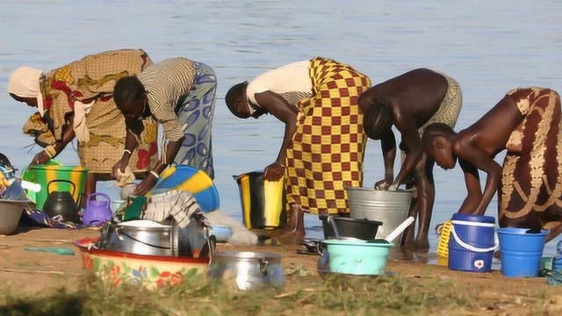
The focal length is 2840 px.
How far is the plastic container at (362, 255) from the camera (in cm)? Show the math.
Endpoints: (324, 242), (393, 244)
Actual span: about 33.4 cm
Span in pixels = sqrt((393 - 324)^2 + (244 - 242)^2) = 69 px
Distance = focal length * actual span / span in pixels = 2840 * 33.4 / 69 = 1374.7 cm
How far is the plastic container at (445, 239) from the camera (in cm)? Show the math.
Endpoints: (447, 220), (442, 257)
Actual span: about 23.3 cm
Span in pixels = sqrt((447 - 442)^2 + (257 - 220)^2) = 37 px
Distance = focal length * actual span / span in pixels = 2840 * 23.3 / 37 = 1788.4 cm
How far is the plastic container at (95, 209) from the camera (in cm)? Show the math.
Endpoints: (96, 192), (96, 226)
Actual span: about 23.6 cm
Span in pixels = 226 - 192 = 34 px
Distance = focal length * actual span / span in pixels = 2840 * 23.6 / 34 = 1971.3 cm
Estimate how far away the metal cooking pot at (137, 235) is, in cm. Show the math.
Endpoints: (99, 234), (177, 239)
Actual span: about 35.9 cm
Span in pixels = sqrt((177 - 99)^2 + (239 - 234)^2) = 78 px
Distance = focal length * actual span / span in pixels = 2840 * 35.9 / 78 = 1307.1 cm
